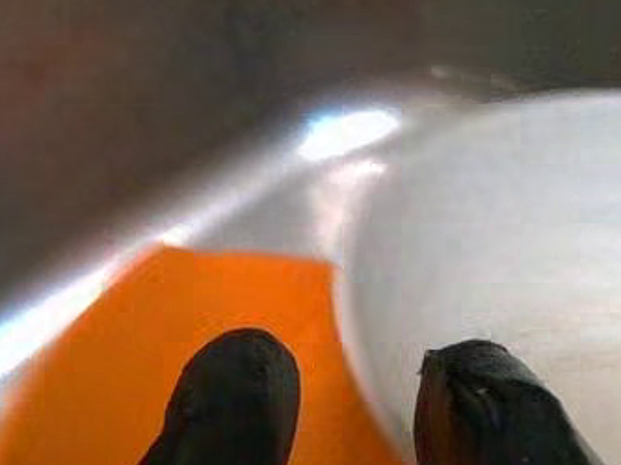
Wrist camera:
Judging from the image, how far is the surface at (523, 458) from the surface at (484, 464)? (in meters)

The distance is about 0.004 m.

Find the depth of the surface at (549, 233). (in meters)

It's 0.168 m away.

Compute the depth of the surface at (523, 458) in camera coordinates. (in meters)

Its depth is about 0.067 m.

